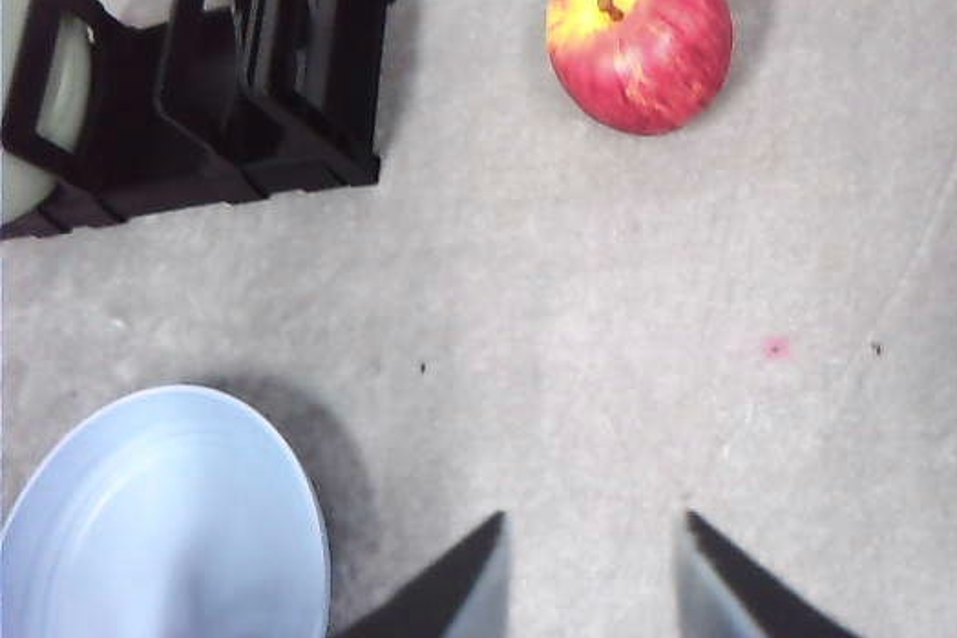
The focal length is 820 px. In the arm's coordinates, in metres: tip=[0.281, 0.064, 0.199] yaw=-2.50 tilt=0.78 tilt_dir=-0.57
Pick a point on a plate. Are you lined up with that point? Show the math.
Plate: at (156, 542)
Spot straight below the gripper: (765, 610)
Gap right in the image ≈ -0.300 m
Gap up in the image ≈ 0.038 m
Image right, in the arm's axes = (cos(yaw), sin(yaw)) = (cos(-2.50), sin(-2.50)) = (-0.801, -0.598)
Image up, in the arm's axes = (-sin(yaw), cos(yaw)) = (0.598, -0.801)
Move = gap right × image right + gap up × image up = -0.300 × (-0.801, -0.598) + 0.038 × (0.598, -0.801) = (0.263, 0.149) m
New position = tip + move = (0.281, 0.064) + (0.263, 0.149) = (0.544, 0.213) m
Distance to move = √(0.263² + 0.149²) = 0.302 m
Lined up (within 0.02 m)? 0.302 ≥ 0.02, so no
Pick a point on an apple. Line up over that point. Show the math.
Apple: at (640, 31)
Spot straight below the gripper: (765, 610)
Gap right in the image ≈ -0.023 m
Gap up in the image ≈ 0.206 m
Image right, in the arm's axes = (cos(yaw), sin(yaw)) = (cos(-2.50), sin(-2.50)) = (-0.801, -0.598)
Image up, in the arm's axes = (-sin(yaw), cos(yaw)) = (0.598, -0.801)
Move = gap right × image right + gap up × image up = -0.023 × (-0.801, -0.598) + 0.206 × (0.598, -0.801) = (0.142, -0.151) m
New position = tip + move = (0.281, 0.064) + (0.142, -0.151) = (0.423, -0.087) m
Distance to move = √(0.142² + (-0.151)²) = 0.207 m
Lined up already (within 0.02 m)? 0.207 ≥ 0.02, so no
